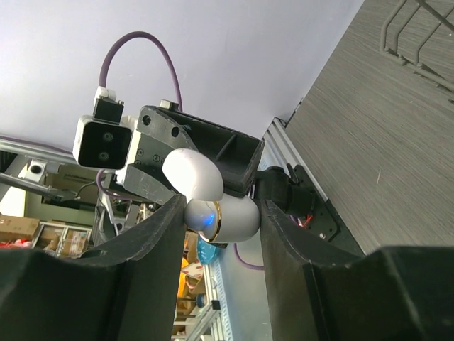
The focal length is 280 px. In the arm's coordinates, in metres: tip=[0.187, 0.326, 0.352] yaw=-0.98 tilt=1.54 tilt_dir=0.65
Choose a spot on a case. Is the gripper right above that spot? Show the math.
Case: pixel (237, 218)
Spot straight below the gripper: (222, 203)
Error right in the picture: about 0.014 m
Error up in the picture: about -0.014 m
Picture right, in the arm's axes = (cos(yaw), sin(yaw)) = (cos(-0.98), sin(-0.98)) = (0.557, -0.830)
Picture up, in the arm's axes = (-sin(yaw), cos(yaw)) = (0.830, 0.557)
Move = error right * picture right + error up * picture up = 0.014 * (0.557, -0.830) + (-0.014) * (0.830, 0.557) = (-0.004, -0.019) m
Target = tip + move = (0.187, 0.326) + (-0.004, -0.019) = (0.183, 0.307) m
Length of the move = sqrt((-0.004)^2 + (-0.019)^2) = 0.019 m
Lined up (within 0.02 m)? 0.019 < 0.02, so yes
